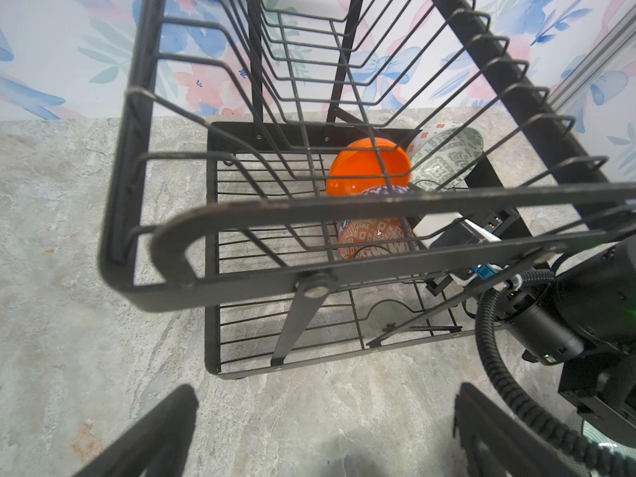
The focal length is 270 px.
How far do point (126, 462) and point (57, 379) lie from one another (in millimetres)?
287

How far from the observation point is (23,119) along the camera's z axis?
1.243 ft

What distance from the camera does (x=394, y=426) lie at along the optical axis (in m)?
0.284

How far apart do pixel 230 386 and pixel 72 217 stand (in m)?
0.267

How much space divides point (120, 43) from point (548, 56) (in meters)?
0.773

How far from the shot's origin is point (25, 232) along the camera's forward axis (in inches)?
12.16

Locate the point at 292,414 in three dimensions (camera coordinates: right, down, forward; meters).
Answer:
(-0.026, 0.171, 0.273)

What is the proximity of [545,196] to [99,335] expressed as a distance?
1.200 feet

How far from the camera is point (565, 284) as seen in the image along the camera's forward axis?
201mm

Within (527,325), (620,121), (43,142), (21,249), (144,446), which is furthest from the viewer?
(620,121)

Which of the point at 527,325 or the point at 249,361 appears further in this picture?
the point at 249,361

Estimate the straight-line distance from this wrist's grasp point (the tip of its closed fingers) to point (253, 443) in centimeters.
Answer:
22.1

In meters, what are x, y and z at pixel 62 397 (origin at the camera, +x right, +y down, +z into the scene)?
(-0.235, 0.137, 0.249)

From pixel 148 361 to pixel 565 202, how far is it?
33.9 cm

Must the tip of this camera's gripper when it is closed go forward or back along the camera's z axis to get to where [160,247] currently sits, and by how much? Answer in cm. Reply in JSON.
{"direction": "back", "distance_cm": 3.8}

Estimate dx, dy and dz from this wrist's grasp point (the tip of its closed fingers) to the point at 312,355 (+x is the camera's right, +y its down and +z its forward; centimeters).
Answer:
(-0.8, 7.2, 20.8)

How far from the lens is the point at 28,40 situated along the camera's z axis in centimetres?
32.2

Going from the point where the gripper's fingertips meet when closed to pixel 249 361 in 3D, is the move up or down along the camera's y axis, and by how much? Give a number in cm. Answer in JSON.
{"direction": "down", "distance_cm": 7.1}

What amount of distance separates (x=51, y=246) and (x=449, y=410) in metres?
0.486

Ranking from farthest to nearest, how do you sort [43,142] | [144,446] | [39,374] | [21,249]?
[43,142], [21,249], [39,374], [144,446]

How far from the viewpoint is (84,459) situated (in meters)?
0.233

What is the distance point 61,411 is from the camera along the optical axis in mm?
245

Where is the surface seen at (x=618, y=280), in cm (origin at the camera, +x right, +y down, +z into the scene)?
(19.2, 2.5, 16.3)

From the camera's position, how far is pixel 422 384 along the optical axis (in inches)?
12.18

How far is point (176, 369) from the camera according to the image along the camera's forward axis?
0.274 m

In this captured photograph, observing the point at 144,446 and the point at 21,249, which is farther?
the point at 21,249

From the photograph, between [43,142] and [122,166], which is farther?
[43,142]
